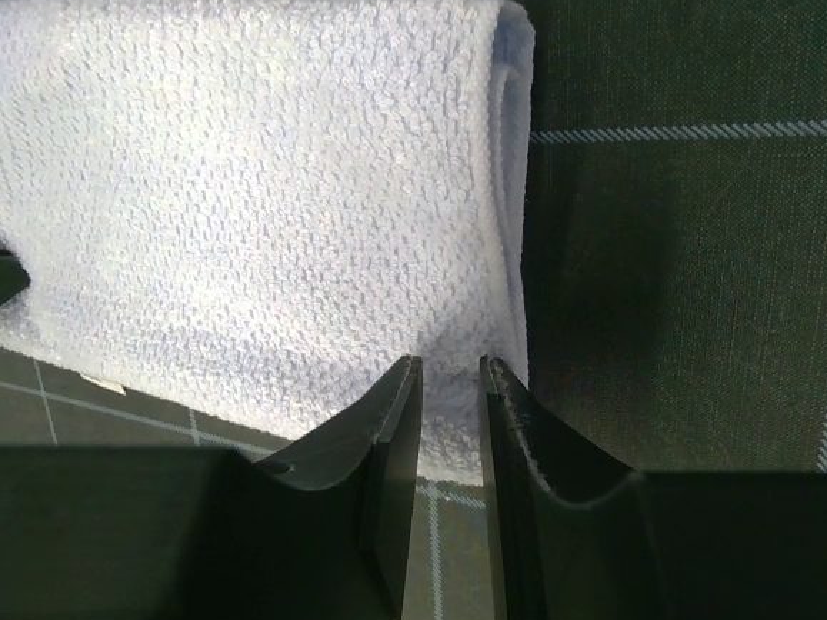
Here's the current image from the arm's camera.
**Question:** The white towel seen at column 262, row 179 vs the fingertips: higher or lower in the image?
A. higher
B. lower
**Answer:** A.

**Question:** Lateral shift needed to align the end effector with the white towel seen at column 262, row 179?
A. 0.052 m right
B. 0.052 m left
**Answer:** B.

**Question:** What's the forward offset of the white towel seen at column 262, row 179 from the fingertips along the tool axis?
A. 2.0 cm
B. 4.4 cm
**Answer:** B.

